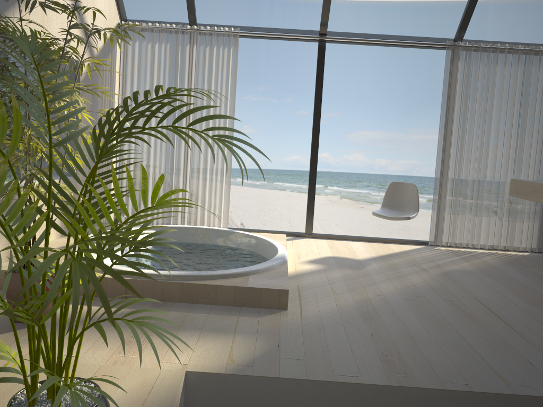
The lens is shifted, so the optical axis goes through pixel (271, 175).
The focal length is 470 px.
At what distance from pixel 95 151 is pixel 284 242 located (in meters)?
2.92

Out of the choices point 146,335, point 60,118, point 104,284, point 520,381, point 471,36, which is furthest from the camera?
point 471,36

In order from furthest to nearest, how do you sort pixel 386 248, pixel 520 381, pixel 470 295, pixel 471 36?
pixel 471 36 → pixel 386 248 → pixel 470 295 → pixel 520 381

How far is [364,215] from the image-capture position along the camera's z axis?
49.6 ft

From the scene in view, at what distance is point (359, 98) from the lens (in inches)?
587

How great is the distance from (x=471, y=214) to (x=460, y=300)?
73.9 inches

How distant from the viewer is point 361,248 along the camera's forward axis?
4596 millimetres

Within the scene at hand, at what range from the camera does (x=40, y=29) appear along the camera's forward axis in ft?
10.7

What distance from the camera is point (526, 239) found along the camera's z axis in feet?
15.8

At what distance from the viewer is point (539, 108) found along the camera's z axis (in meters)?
4.71

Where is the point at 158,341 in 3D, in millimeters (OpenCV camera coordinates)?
(-546, 803, 2274)

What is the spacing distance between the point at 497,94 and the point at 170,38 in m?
3.36

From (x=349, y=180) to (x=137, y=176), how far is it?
10980mm

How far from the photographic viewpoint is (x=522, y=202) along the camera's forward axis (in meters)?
4.79

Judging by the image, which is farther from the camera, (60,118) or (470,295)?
(470,295)

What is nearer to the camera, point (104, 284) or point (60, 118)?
point (60, 118)

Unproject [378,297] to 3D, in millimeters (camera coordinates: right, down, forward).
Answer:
(721, 818, 3153)

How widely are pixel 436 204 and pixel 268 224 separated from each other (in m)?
10.8

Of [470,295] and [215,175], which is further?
[215,175]

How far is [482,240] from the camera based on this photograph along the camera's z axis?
191 inches

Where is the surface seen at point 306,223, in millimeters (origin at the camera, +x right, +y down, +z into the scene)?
(373, 514, 4964)

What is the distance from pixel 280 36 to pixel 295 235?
80.6 inches

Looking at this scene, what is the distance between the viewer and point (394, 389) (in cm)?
198
